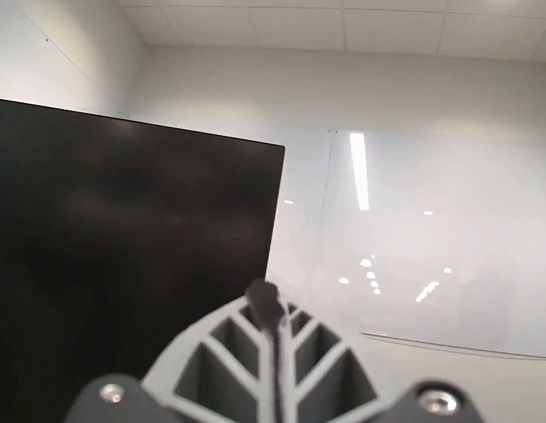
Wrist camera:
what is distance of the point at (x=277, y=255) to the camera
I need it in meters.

2.80

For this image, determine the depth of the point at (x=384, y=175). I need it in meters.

2.82

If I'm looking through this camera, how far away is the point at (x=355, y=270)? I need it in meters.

2.68

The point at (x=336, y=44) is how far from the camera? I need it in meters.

3.07

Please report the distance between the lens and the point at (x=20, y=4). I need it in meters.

2.21

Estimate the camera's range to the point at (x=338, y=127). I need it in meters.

2.98

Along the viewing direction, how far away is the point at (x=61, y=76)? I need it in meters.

2.60

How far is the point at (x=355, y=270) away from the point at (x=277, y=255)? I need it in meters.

0.46

